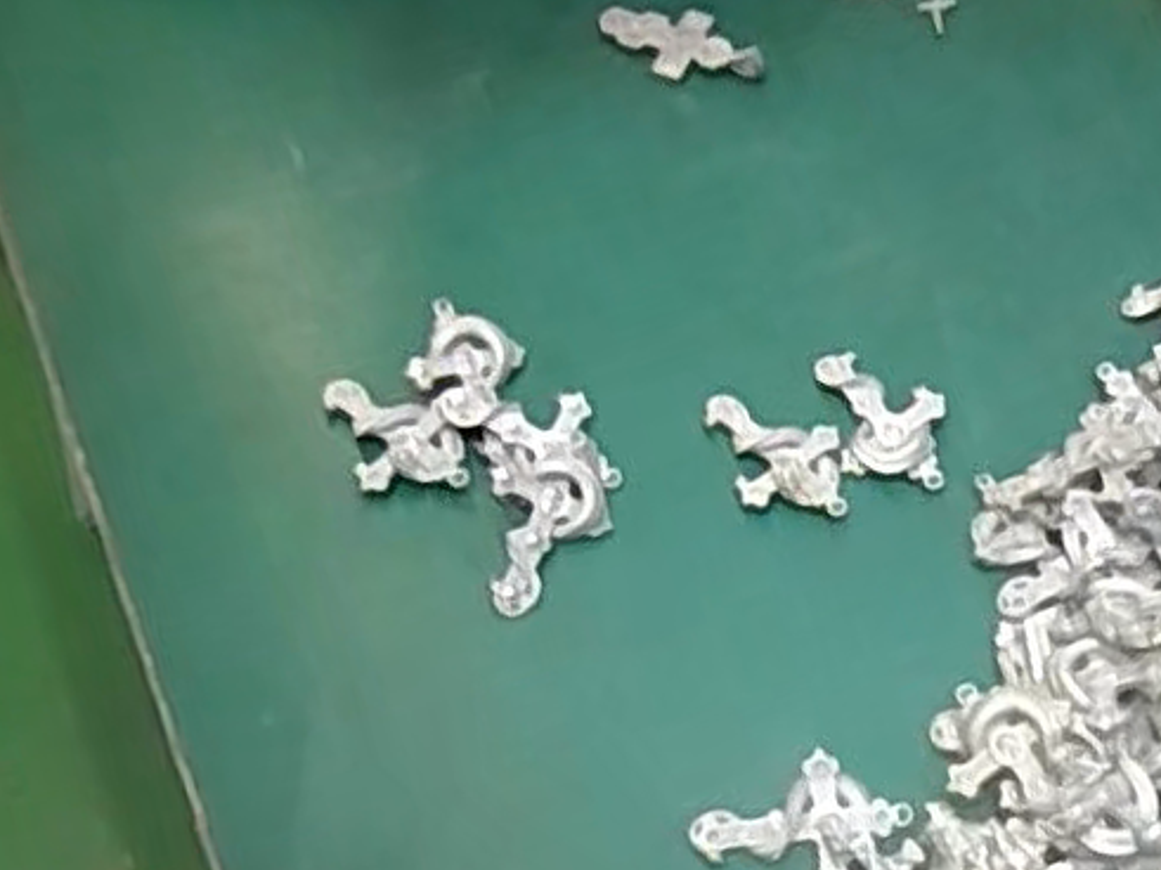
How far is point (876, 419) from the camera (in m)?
0.44
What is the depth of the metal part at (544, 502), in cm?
42.0
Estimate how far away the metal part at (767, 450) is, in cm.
43.6
